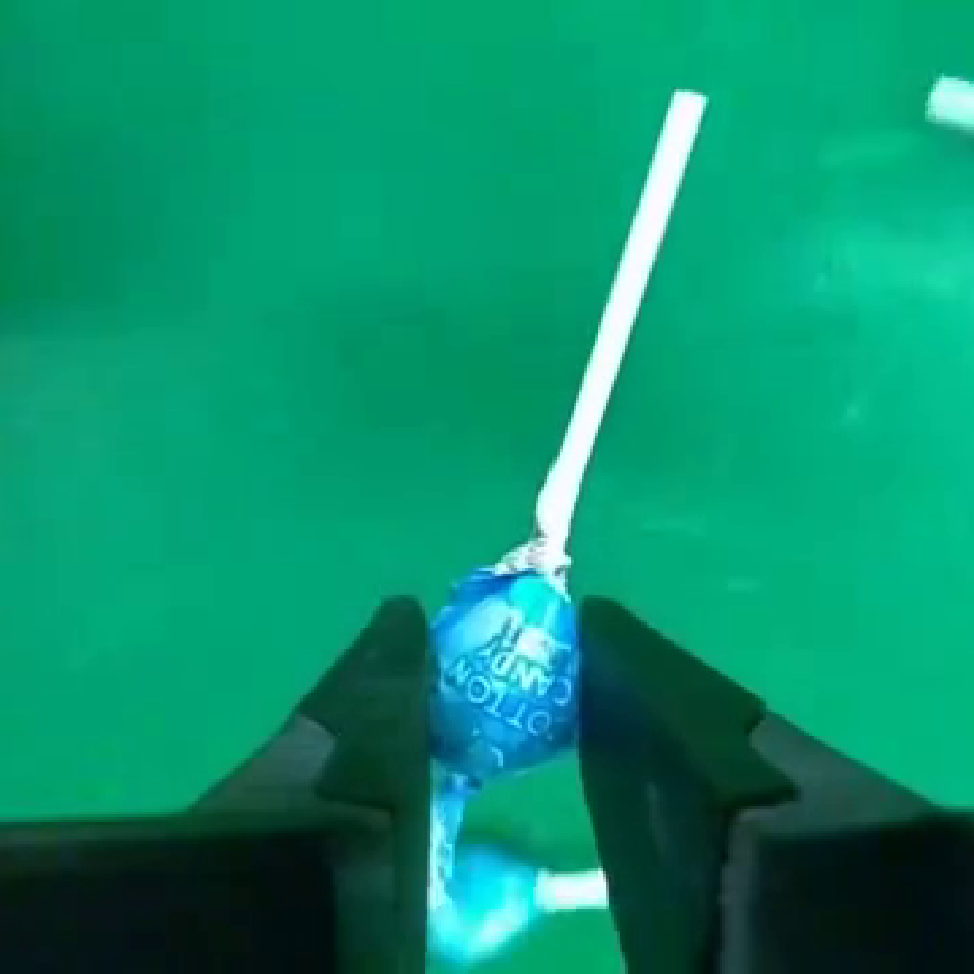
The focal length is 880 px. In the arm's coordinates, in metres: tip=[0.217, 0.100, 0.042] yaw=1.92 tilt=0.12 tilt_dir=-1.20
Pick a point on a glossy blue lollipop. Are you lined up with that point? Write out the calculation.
Glossy blue lollipop: at (504, 672)
Going straight down, the gripper lands at: (524, 639)
Offset right in the image ≈ -0.002 m
Offset up in the image ≈ 0.007 m, after correcting for the viewing angle (in raw pixels, the point is below the landing spot)
Image right, in the arm's axes = (cos(yaw), sin(yaw)) = (cos(1.92), sin(1.92)) = (-0.342, 0.940)
Image up, in the arm's axes = (-sin(yaw), cos(yaw)) = (-0.940, -0.342)
Move = offset right × image right + offset up × image up = -0.002 × (-0.342, 0.940) + 0.007 × (-0.940, -0.342) = (-0.006, -0.004) m
New position = tip + move = (0.217, 0.100) + (-0.006, -0.004) = (0.211, 0.096) m
Length of the move = √((-0.006)² + (-0.004)²) = 0.007 m
Lined up (within 0.02 m)? 0.007 < 0.02, so yes
